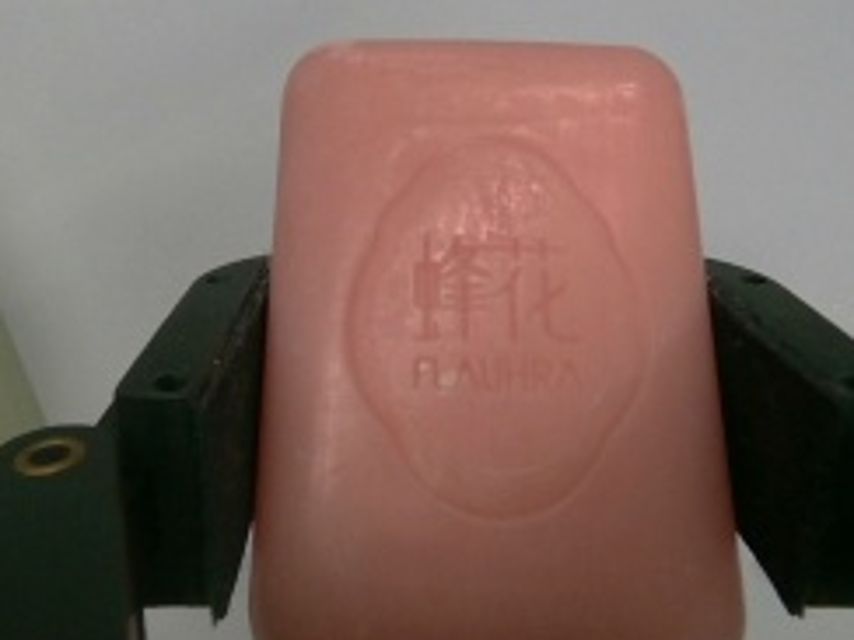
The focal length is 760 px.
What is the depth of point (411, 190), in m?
0.084
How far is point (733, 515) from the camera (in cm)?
8.2
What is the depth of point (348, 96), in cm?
8.7
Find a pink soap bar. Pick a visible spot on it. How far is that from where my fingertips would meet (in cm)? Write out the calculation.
Where the fingertips would meet: at (460, 320), depth ≈ 11.4 cm
Pink soap bar: at (495, 529), depth ≈ 7.5 cm
Ahead = object depth - fingertip depth = 7.5 - 11.4 = -3.9 cm
Right of the fingertips ≈ 0.0 cm
Down from the fingertips ≈ 1.8 cm
Distance = sqrt(ahead^2 + right^2 + down^2) = sqrt((-3.9)^2 + 0.0^2 + 1.8^2) = 4.3 cm
